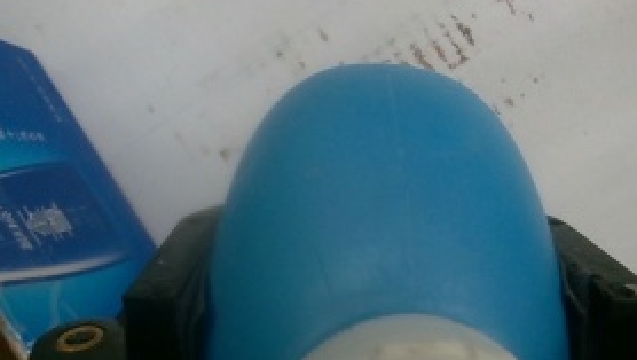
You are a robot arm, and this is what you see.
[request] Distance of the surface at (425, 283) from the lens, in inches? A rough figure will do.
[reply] About 3 inches.
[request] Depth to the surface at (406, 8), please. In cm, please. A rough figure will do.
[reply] Roughly 34 centimeters from the viewpoint.
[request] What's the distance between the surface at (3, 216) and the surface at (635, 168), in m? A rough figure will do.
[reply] Close to 0.38 meters.
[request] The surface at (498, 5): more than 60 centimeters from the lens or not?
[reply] no
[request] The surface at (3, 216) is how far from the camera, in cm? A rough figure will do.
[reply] 21 centimeters from the camera.
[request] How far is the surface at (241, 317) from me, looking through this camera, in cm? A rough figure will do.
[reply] It's roughly 8 centimeters from the lens.
